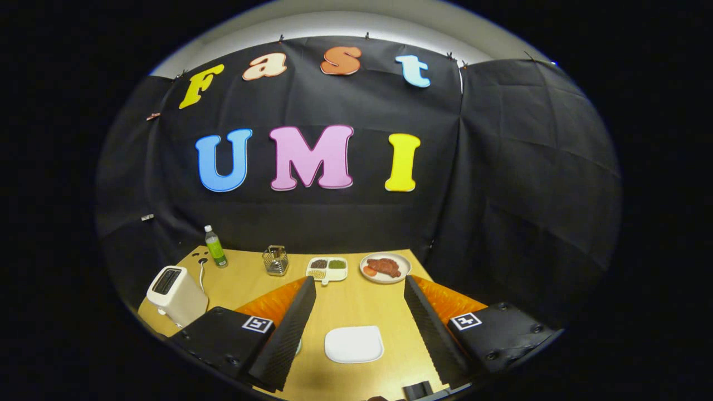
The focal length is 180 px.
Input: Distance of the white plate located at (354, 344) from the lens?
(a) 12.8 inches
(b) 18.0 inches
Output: a
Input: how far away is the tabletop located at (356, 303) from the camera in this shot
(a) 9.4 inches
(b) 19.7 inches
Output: b
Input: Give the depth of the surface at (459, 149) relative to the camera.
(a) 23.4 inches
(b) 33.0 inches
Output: b
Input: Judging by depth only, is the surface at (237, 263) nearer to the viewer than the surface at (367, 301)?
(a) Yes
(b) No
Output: b
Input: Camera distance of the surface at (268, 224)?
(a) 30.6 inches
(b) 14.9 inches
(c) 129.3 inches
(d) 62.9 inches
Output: a
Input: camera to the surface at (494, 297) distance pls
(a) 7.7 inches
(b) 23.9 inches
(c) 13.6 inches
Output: b
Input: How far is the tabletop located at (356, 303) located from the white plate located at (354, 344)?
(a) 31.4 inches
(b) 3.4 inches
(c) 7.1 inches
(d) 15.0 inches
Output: c
